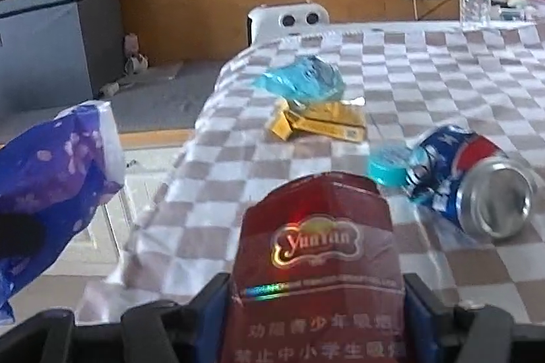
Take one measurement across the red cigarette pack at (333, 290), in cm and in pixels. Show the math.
Actual span ≈ 4.5 cm
Edge pixels: (230, 290), (403, 291)
Span in the image = √((403 − 230)² + (291 − 290)²) = 173 px
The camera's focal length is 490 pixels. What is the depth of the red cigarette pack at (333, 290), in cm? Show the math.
Depth = focal length × actual span ÷ span in the image = 490 × 4.5 ÷ 173 = 12.7 cm
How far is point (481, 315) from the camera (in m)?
0.092
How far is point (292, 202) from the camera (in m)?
0.147
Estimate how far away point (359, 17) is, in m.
1.670
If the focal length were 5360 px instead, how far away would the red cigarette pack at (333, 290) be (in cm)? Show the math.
Depth = focal length × actual span ÷ span in the image = 5360 × 4.5 ÷ 173 = 139.4 cm
